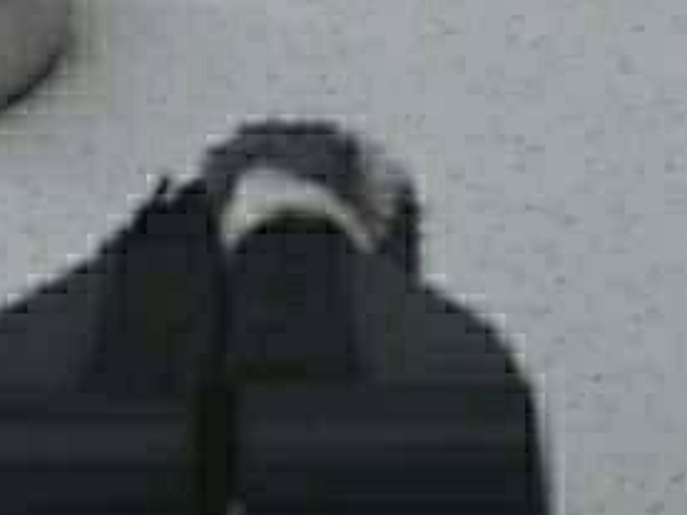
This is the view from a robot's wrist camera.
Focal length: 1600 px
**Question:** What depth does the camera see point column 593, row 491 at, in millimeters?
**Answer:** 299 mm

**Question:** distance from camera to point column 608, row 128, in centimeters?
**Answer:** 36.7 cm

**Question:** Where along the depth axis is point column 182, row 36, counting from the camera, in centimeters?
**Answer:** 44.5 cm

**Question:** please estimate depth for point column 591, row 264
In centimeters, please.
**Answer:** 33.9 cm

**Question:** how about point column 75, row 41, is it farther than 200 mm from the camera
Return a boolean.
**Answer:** true

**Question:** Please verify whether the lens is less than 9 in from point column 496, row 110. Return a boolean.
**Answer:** false

